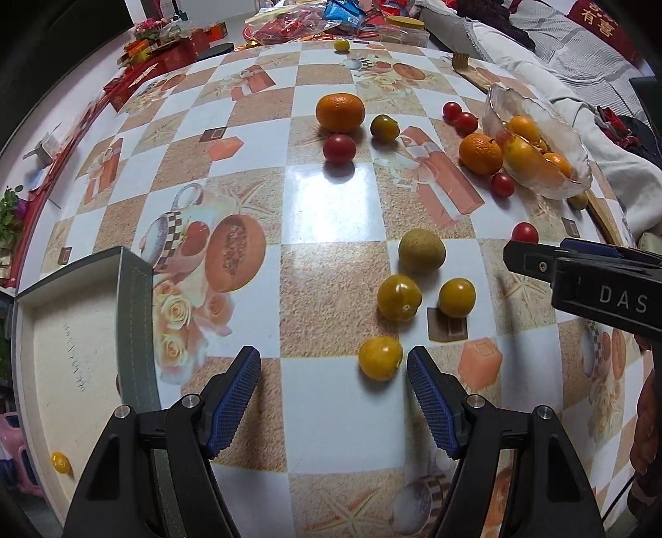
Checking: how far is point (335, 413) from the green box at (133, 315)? 12.9 centimeters.
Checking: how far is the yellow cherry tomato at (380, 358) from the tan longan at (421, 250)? 5.9 centimeters.
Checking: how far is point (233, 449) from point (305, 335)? 8.0 centimeters.
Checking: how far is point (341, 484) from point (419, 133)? 26.1 centimeters.
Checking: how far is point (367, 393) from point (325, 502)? 7.1 centimeters.
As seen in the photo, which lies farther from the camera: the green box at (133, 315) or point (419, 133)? Point (419, 133).
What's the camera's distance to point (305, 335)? 13.4 centimeters.
